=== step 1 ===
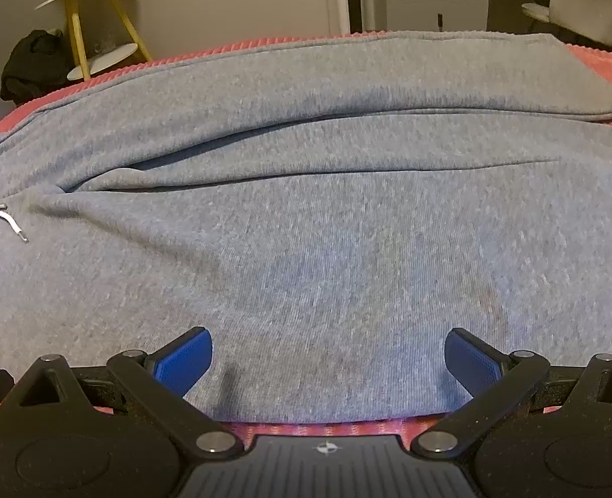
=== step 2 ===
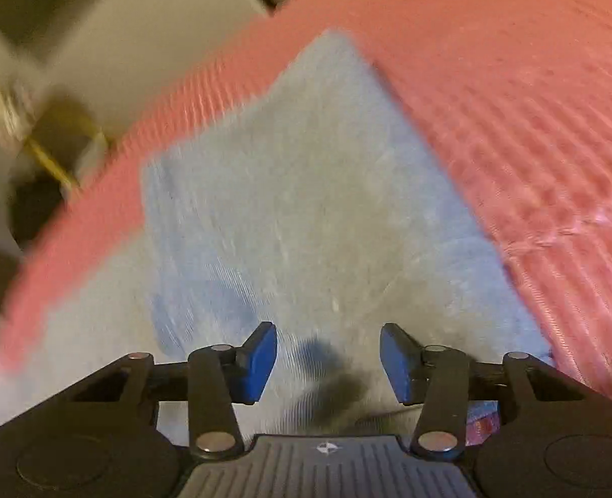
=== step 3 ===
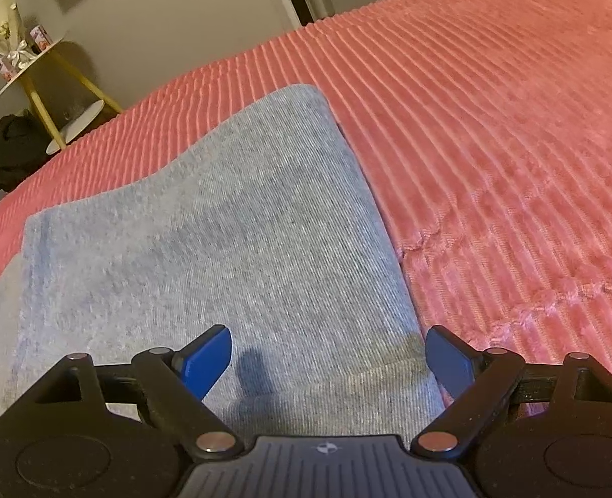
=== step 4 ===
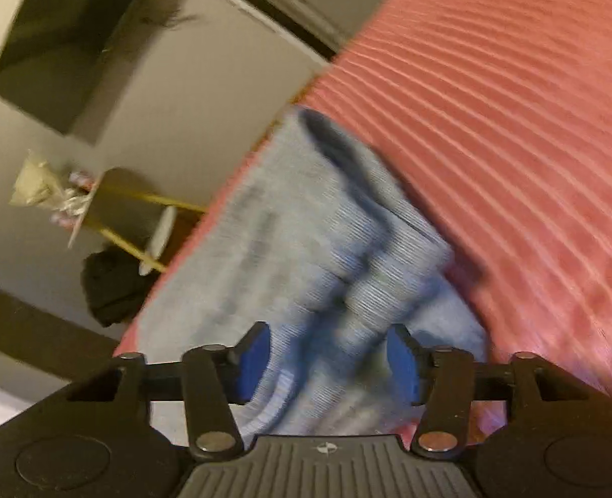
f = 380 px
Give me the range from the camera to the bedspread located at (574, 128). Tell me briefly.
It's about 17 cm away.
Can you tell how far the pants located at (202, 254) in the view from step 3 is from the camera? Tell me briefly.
24 cm or so.
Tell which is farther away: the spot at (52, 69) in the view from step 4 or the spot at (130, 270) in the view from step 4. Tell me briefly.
The spot at (130, 270) in the view from step 4 is the more distant one.
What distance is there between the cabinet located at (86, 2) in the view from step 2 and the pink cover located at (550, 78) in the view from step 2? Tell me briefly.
Close to 215 cm.
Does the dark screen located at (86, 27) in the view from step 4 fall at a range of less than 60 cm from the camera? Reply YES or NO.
NO
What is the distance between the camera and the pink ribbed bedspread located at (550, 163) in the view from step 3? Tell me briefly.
I'd estimate 21 cm.
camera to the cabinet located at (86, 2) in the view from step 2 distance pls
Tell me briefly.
Close to 140 cm.
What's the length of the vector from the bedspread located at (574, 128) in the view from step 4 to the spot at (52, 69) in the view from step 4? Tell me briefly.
Roughly 213 cm in a straight line.
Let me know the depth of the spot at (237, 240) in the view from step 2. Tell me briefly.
25 cm from the camera.
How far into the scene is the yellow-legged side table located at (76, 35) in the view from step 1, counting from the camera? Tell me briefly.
143 cm from the camera.
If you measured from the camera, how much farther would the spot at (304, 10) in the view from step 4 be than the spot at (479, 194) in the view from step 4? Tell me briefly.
119 cm.
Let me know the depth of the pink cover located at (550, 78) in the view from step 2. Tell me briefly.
It's roughly 19 cm from the lens.
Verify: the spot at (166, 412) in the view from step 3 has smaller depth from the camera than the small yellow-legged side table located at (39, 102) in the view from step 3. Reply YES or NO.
YES
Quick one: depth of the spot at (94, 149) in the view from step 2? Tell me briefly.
The spot at (94, 149) in the view from step 2 sits about 192 cm away.
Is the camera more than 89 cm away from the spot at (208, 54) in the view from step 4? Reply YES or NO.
YES
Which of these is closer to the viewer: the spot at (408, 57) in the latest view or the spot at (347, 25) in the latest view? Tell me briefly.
That's the spot at (408, 57) in the latest view.
